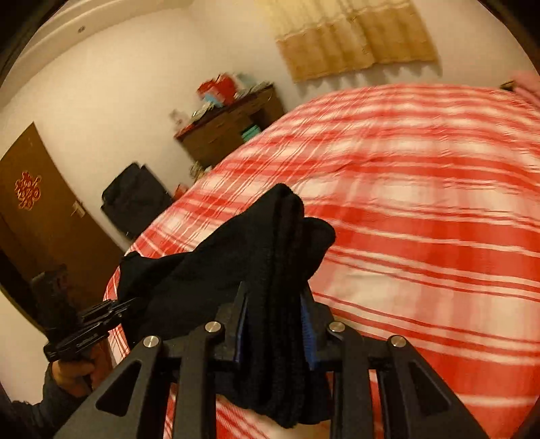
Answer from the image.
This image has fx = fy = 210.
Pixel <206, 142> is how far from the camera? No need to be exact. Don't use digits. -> One hundred seventy-eight centimetres
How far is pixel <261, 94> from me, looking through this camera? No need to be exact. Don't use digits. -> One hundred ninety-seven centimetres
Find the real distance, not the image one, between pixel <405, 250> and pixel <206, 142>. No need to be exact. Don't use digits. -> One hundred ninety-seven centimetres
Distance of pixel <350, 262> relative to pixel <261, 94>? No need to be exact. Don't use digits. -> Two hundred thirty-seven centimetres
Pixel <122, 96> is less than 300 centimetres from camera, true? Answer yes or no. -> Yes
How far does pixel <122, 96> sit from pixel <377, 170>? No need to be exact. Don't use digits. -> Two hundred forty-five centimetres
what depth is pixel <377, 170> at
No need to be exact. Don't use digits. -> Thirty-three centimetres
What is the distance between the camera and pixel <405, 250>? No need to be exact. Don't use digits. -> Twenty centimetres
